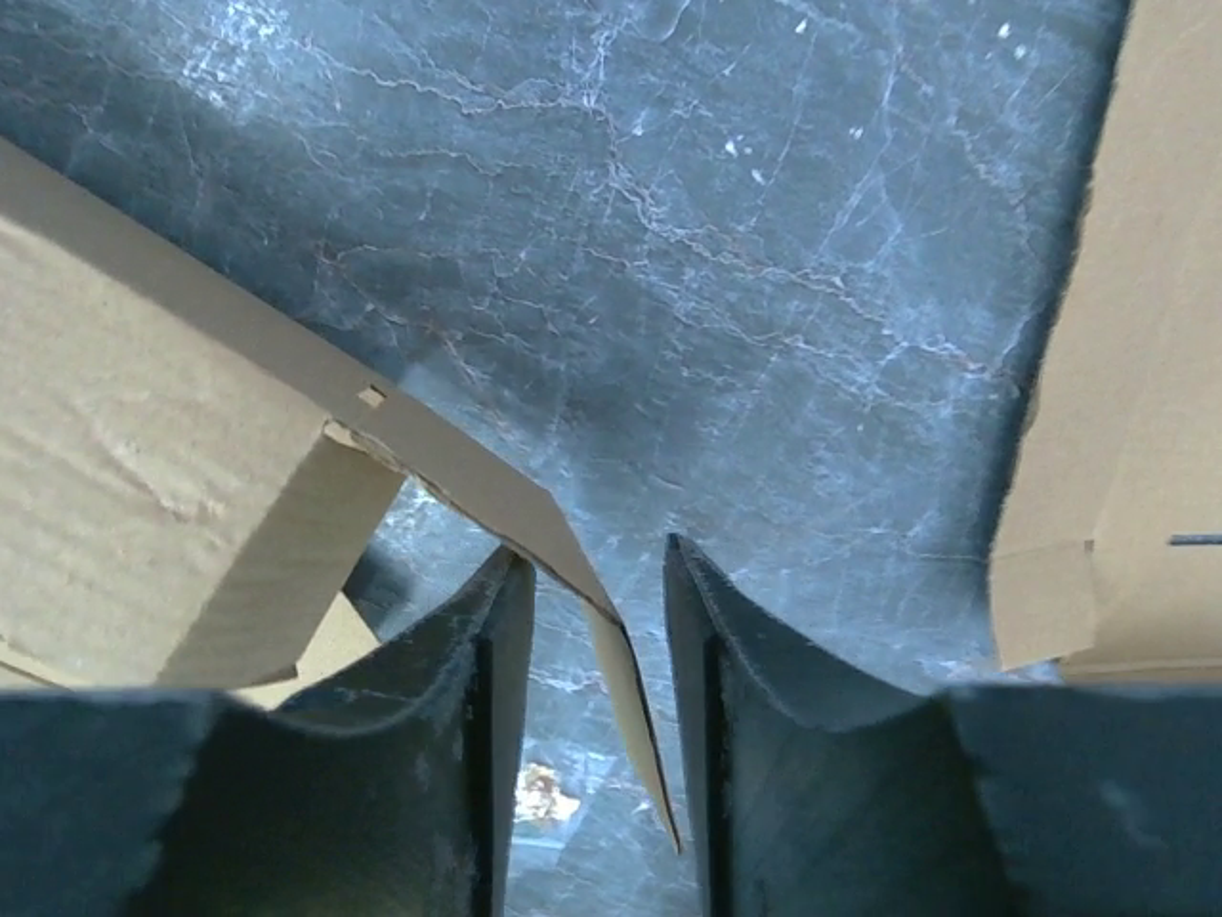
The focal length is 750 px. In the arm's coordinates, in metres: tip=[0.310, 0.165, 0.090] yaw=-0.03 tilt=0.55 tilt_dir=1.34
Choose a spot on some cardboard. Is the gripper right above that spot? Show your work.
Cardboard: pixel (205, 463)
Where the gripper would land: (564, 433)
Gap right in the image ≈ -0.059 m
Gap up in the image ≈ 0.031 m (as if seen from straight overhead; perspective puts the point's pixel below the landing spot)
Image right, in the arm's axes = (cos(yaw), sin(yaw)) = (cos(-0.03), sin(-0.03)) = (1.000, -0.030)
Image up, in the arm's axes = (-sin(yaw), cos(yaw)) = (0.030, 1.000)
Move = gap right · image right + gap up · image up = -0.059 · (1.000, -0.030) + 0.031 · (0.030, 1.000) = (-0.058, 0.033) m
Goal = tip + move = (0.310, 0.165) + (-0.058, 0.033) = (0.252, 0.198) m
Length of the move = √((-0.058)² + 0.033²) = 0.067 m
Lined up (within 0.02 m)? 0.067 ≥ 0.02, so no
